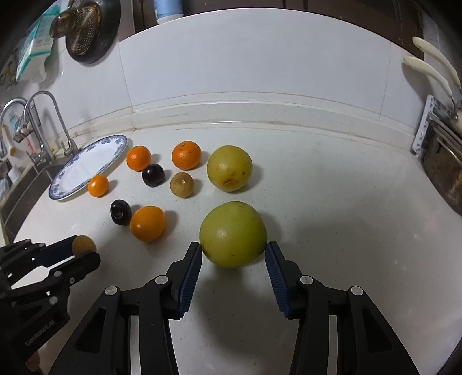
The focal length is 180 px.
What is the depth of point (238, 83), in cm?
29.9
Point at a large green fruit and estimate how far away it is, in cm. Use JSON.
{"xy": [233, 237], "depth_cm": 10.1}
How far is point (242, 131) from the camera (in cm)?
31.4
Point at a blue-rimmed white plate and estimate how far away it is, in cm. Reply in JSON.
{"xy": [98, 155], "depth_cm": 30.8}
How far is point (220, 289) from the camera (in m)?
0.127
